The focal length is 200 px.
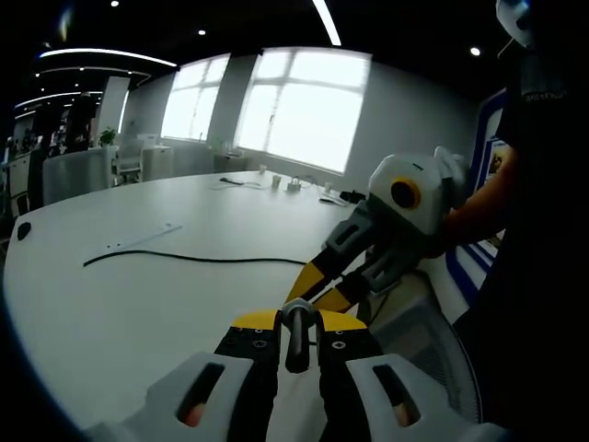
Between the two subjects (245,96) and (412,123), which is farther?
(245,96)

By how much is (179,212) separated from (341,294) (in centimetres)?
71.3

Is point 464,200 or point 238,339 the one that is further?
point 464,200

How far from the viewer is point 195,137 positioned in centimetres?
320.1

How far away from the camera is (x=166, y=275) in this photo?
1.144 ft

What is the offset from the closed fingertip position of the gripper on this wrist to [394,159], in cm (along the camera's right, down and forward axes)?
(7.3, -11.0, 2.2)

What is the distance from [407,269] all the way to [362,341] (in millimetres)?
107

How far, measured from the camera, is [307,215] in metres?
1.019

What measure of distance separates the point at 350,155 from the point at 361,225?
235.4cm

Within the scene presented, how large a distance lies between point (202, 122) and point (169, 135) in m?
1.235

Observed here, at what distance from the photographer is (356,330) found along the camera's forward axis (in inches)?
3.15

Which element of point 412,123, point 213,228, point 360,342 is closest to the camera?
point 360,342

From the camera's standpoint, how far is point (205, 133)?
309.0 cm

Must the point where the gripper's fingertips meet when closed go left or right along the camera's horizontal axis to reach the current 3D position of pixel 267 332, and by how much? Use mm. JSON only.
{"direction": "left", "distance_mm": 18}

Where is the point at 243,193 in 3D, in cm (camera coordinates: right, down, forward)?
(-31.7, -17.0, 108.3)

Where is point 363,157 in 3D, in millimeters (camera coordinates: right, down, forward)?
(814, -813, 2231)

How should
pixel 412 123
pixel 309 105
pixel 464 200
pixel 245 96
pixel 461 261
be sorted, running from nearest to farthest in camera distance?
pixel 464 200, pixel 461 261, pixel 412 123, pixel 309 105, pixel 245 96

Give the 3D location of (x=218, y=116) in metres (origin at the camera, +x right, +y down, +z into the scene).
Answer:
(-1.425, -1.905, 2.888)

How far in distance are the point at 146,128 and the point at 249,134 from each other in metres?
3.813

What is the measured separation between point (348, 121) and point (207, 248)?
2389mm

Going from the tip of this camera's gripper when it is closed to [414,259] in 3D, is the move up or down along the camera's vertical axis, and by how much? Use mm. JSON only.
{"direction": "up", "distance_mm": 26}

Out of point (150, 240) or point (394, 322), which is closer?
point (394, 322)

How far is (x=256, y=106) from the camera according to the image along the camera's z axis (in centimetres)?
264.8

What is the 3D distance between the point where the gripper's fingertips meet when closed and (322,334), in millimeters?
38

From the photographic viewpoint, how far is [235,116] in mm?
2779

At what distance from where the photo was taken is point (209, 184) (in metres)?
1.112

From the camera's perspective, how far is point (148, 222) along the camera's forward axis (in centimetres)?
51.4
